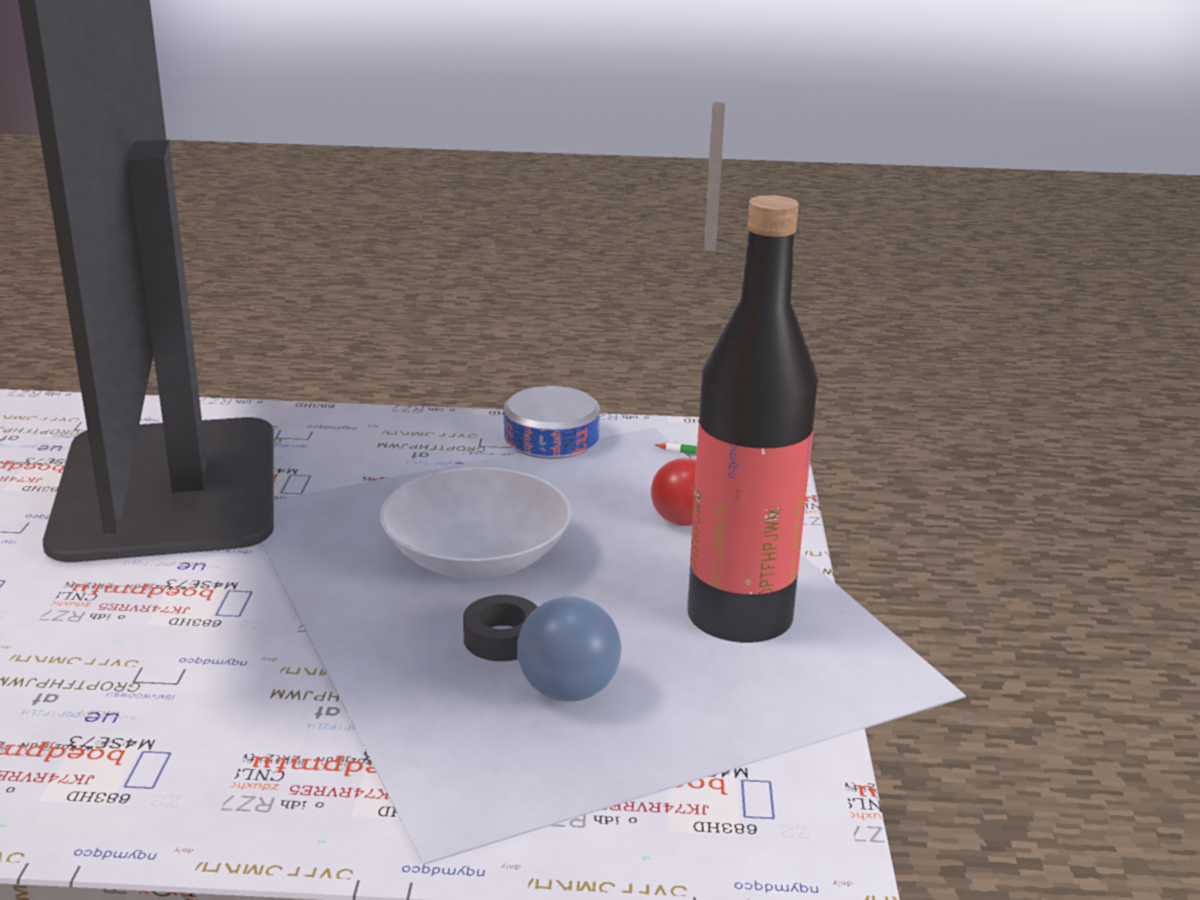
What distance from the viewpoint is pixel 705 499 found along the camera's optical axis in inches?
36.04

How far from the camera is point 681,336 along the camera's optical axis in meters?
3.737

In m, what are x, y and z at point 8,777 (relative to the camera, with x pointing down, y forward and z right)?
(0.193, 0.807, -0.348)

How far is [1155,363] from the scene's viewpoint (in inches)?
143.42

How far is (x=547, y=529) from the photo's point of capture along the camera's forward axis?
1047 mm

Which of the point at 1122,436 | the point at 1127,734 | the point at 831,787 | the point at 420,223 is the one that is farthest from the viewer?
the point at 420,223

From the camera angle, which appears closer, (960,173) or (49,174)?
(49,174)

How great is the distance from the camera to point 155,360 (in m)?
1.047

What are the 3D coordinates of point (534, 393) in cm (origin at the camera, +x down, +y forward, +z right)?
(-5.1, 122.6, -5.9)

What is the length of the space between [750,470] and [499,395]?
2.503 meters

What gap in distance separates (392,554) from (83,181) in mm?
372

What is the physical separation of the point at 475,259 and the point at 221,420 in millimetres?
3107

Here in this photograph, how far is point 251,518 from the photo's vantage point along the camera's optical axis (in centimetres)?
106.4

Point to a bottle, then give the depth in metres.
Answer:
(754, 447), 0.879 metres

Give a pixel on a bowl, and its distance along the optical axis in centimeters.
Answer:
[476,521], 107.6 centimeters

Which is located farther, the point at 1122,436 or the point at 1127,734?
the point at 1122,436

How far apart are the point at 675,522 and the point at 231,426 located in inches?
16.33

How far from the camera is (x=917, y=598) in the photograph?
257.9 centimetres

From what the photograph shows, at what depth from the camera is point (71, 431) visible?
1218 millimetres
